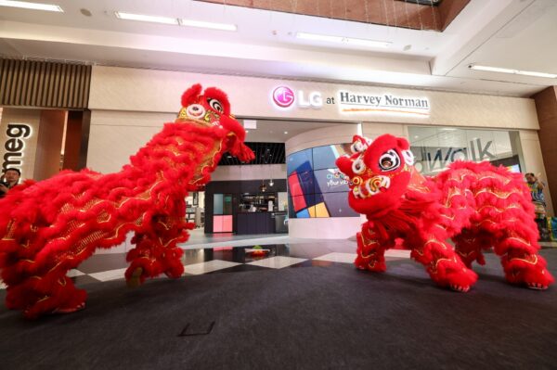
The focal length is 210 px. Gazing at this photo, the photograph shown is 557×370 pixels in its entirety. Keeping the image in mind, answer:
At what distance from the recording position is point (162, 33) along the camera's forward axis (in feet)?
10.4

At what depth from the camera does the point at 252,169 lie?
9031mm

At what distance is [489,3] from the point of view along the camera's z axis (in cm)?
283

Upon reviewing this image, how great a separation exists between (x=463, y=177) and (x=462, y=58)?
11.8 ft

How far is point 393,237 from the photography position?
1.28m

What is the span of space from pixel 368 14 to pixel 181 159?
356cm

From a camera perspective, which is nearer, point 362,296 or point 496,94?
point 362,296

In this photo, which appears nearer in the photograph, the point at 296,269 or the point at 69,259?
the point at 69,259

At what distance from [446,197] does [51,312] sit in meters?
2.04

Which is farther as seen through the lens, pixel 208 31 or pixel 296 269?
pixel 208 31

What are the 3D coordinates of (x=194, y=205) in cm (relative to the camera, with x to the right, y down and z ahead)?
(-515, 125, 1301)

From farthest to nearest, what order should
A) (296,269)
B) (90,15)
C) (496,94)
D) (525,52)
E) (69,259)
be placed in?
(496,94)
(525,52)
(90,15)
(296,269)
(69,259)

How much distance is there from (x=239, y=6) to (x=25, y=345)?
355cm

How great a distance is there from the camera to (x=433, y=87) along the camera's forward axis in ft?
14.4

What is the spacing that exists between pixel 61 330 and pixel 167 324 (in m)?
0.38

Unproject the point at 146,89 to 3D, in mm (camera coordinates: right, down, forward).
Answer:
(-2121, -1533, 3402)

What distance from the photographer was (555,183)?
14.5ft

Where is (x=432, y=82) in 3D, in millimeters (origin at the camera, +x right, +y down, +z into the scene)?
(3057, -2032, 4223)

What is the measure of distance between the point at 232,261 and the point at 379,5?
4069 millimetres

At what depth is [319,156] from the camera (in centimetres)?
480

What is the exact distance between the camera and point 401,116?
4.21 metres

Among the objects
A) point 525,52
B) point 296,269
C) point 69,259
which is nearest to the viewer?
point 69,259

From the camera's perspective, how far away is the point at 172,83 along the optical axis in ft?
11.4
